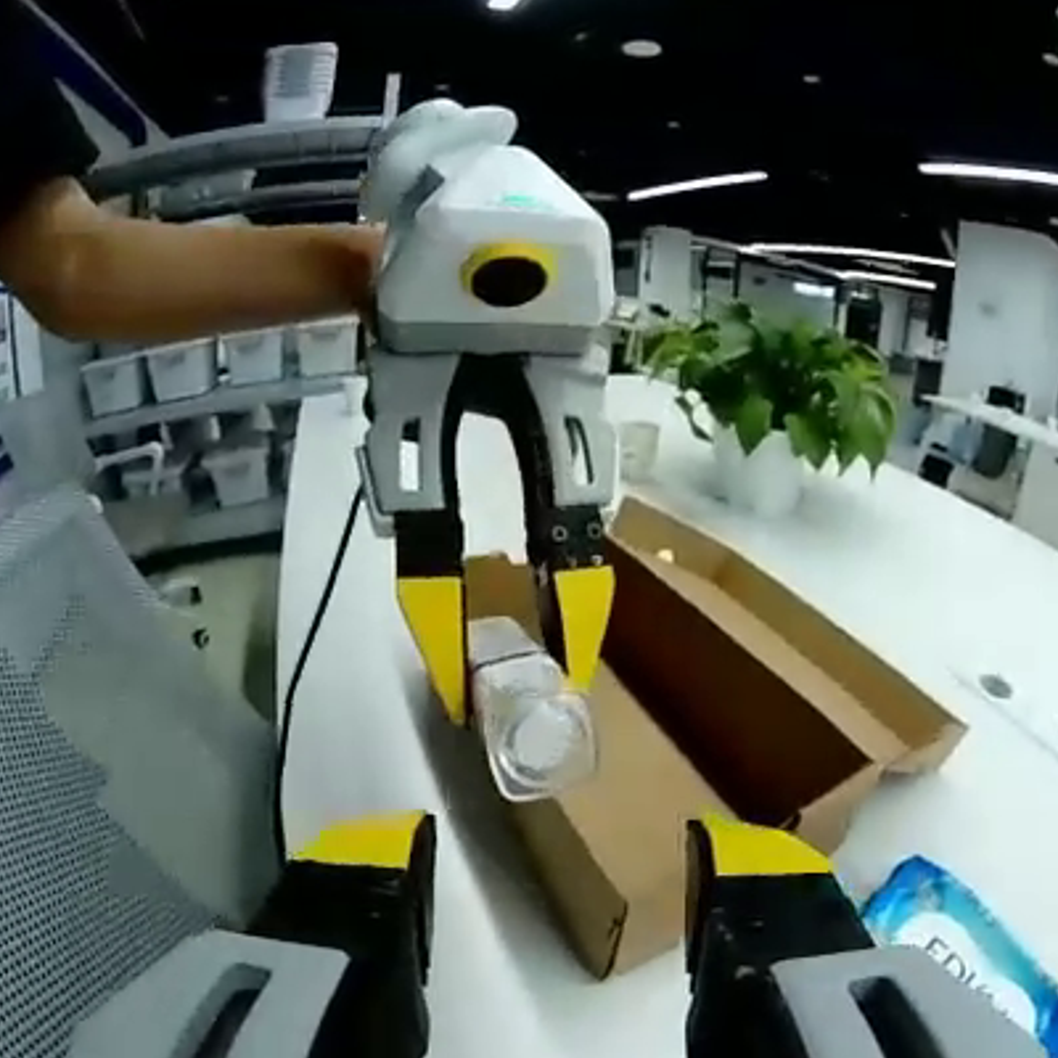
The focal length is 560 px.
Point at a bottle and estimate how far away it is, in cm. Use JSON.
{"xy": [535, 718], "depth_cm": 13.6}
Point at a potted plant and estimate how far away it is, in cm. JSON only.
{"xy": [792, 392], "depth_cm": 64.9}
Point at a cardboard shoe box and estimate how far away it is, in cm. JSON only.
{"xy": [739, 704], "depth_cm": 32.9}
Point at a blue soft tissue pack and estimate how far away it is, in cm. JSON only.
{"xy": [921, 908], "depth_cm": 20.5}
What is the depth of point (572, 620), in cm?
18.1
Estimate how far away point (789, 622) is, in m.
0.47
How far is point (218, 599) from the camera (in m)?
1.96
